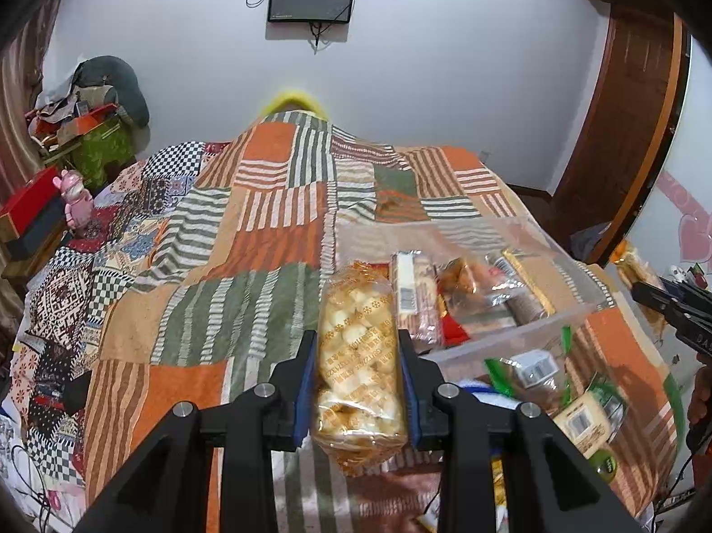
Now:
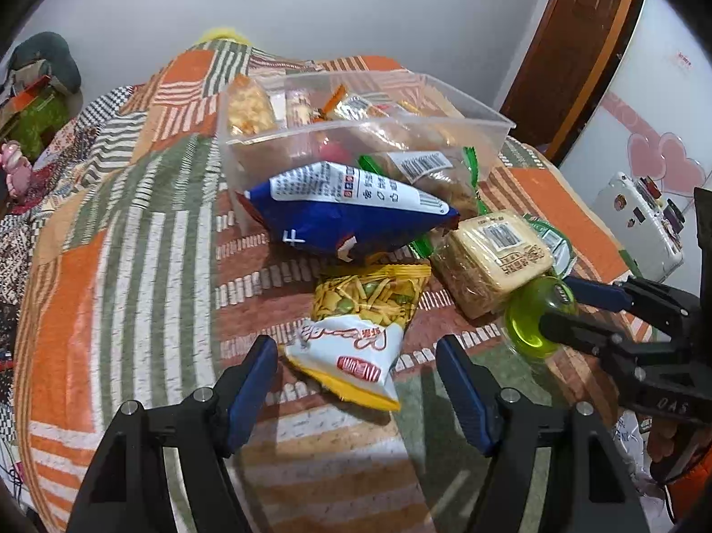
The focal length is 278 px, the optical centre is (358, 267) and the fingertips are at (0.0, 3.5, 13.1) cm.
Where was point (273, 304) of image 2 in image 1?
[408, 480]
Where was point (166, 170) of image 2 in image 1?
[278, 314]
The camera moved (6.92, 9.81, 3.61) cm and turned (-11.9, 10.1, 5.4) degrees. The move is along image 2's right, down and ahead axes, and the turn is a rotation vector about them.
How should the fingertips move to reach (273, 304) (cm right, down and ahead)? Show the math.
Same point in image 1: (408, 480)
Lens distortion: too large to triangulate
Depth by eye ~ 16.0 cm
Right of the camera ~ -5.1 cm
Down from the camera ~ 2.2 cm
Offset = (right, down, depth) - fingertips = (-5.1, 2.2, 16.0) - (0.0, 3.5, 13.1) = (-5.1, -1.3, 2.9) cm
Between the fingers? no
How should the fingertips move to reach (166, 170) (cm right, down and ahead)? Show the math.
Same point in image 1: (278, 314)
Lens distortion: too large to triangulate
Depth by eye ~ 21.4 cm
Right of the camera ~ -19.0 cm
Down from the camera ~ -9.6 cm
Offset = (right, down, depth) - fingertips = (-19.0, -9.6, 21.4) - (0.0, 3.5, 13.1) = (-19.0, -13.1, 8.3) cm
Between the fingers? no
